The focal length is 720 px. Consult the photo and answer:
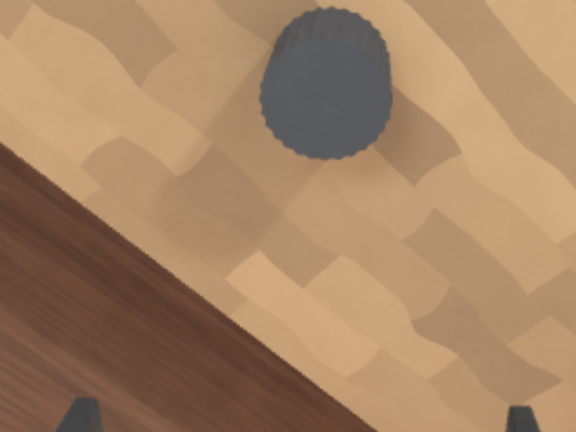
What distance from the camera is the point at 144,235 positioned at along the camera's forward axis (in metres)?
0.27

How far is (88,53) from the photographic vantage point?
0.752ft

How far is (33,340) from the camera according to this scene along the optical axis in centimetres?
34.9

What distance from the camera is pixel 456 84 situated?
8.69 inches

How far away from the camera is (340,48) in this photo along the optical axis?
188 millimetres

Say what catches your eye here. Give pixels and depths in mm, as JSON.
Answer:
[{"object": "cap", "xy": [327, 84], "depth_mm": 194}]

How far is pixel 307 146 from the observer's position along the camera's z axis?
205 millimetres

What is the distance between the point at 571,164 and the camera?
0.759ft

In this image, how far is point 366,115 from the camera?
0.650 feet
